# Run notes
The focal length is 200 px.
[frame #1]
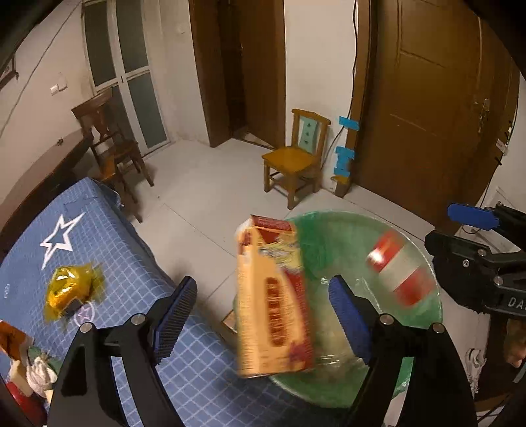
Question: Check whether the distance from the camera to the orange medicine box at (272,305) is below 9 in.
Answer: yep

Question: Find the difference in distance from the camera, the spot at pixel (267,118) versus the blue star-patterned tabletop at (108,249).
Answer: 54.8 in

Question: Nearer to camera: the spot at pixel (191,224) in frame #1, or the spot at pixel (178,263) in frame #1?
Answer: the spot at pixel (178,263) in frame #1

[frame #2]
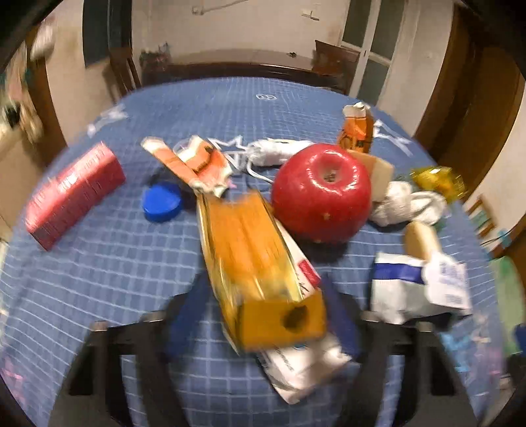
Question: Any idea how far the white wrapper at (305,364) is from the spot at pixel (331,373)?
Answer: 0.7 in

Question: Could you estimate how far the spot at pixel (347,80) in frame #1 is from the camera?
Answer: 29.1 in

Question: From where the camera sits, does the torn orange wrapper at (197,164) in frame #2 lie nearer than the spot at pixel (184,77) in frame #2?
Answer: yep

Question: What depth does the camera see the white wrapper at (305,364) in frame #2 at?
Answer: 3.6 in

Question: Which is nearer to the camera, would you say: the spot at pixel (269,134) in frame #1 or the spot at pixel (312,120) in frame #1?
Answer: the spot at pixel (312,120) in frame #1

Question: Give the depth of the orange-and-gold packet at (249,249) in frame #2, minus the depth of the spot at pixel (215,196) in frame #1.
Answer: -46.9 in

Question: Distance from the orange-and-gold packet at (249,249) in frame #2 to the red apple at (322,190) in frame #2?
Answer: 2.4 in

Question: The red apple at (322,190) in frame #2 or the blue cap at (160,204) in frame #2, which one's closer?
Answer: the red apple

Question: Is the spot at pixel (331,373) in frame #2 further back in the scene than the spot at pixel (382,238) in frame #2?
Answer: nope

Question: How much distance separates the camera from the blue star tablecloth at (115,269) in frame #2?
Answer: 5.0 in

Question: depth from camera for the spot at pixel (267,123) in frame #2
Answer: 11.5 in

